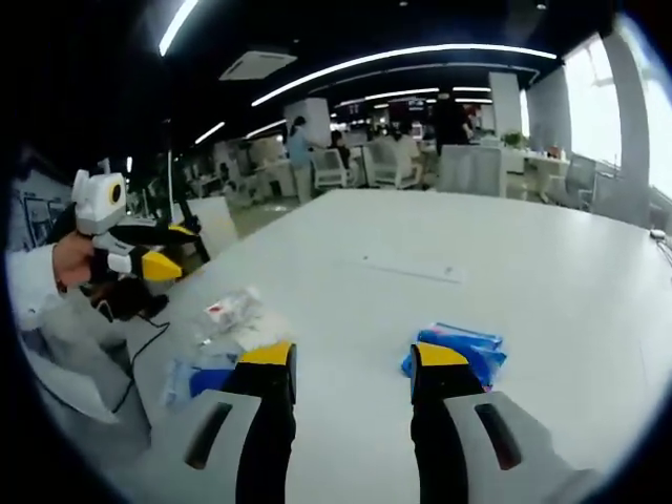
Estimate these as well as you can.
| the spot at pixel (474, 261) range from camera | 0.44 m |
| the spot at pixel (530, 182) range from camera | 3.36 m |
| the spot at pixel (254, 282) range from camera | 0.52 m |
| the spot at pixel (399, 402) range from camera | 0.22 m |
